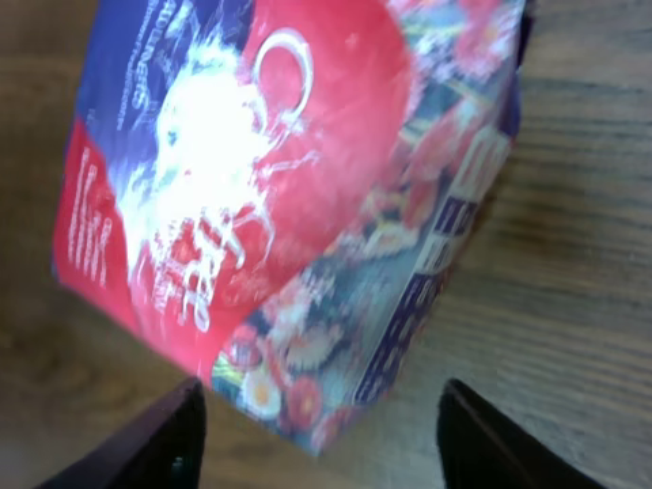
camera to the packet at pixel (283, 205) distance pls 104 millimeters.
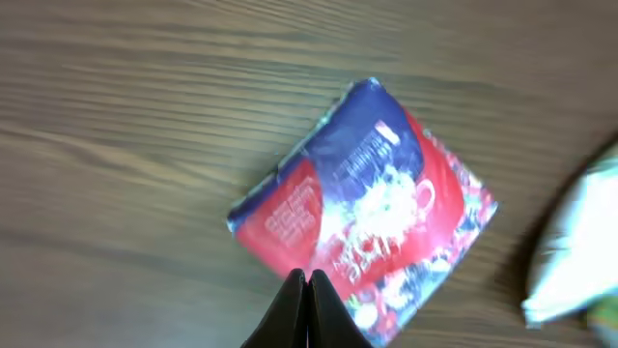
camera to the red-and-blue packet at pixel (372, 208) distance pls 183 millimeters.
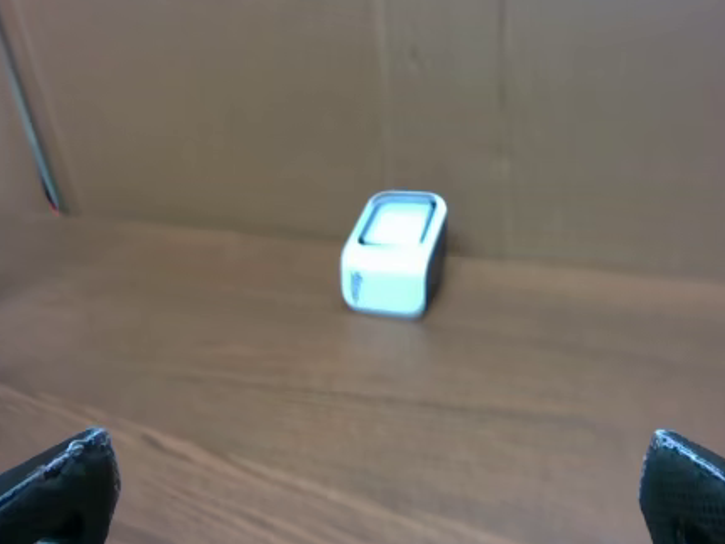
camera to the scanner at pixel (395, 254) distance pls 536 millimeters.
